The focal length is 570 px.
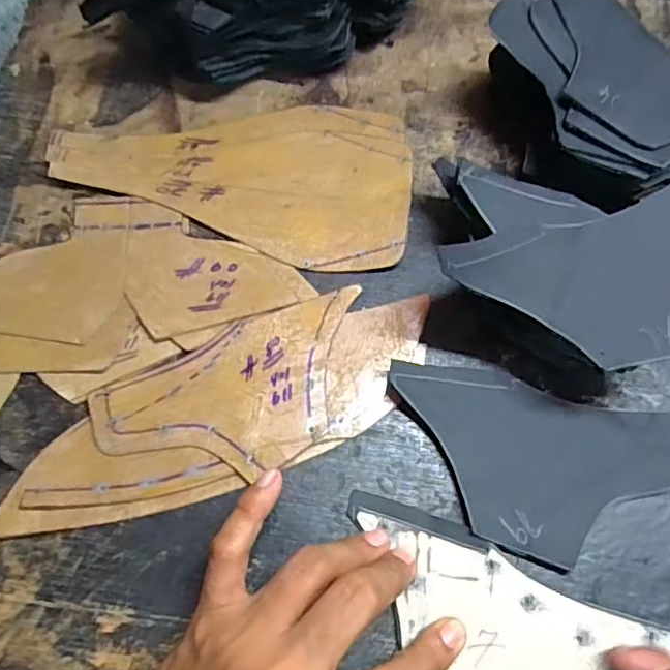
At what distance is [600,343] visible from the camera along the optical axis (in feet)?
0.842

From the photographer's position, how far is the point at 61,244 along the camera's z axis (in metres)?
0.324

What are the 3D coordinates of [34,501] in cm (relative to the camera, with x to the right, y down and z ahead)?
(-14.0, 7.8, 26.8)

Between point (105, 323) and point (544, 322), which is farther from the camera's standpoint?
point (105, 323)

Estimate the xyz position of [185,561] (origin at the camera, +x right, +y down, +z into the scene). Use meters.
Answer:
(-0.069, 0.105, 0.265)

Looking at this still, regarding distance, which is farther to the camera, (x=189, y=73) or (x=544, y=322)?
(x=189, y=73)

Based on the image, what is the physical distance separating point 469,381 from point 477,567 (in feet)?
0.289

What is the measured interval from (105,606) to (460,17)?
1.343 feet

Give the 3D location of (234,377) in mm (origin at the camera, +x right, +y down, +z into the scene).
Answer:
(-52, 22, 294)

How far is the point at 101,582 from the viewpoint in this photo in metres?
0.262

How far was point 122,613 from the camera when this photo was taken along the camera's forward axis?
0.844 feet

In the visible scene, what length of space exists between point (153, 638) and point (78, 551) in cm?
5.3

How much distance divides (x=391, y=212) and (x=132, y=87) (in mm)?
186

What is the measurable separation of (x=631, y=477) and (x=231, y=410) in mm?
198

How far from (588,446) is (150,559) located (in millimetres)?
217

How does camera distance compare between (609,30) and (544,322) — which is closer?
(544,322)

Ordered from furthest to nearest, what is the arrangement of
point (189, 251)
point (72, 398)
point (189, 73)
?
point (189, 73) > point (189, 251) > point (72, 398)

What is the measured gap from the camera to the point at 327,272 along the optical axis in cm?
32.1

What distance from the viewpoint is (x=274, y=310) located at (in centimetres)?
30.7

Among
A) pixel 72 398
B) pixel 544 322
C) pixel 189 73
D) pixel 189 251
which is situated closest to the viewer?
pixel 544 322

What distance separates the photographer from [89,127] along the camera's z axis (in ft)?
1.155

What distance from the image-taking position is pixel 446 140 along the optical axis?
35.5 cm

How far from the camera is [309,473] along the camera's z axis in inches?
11.08
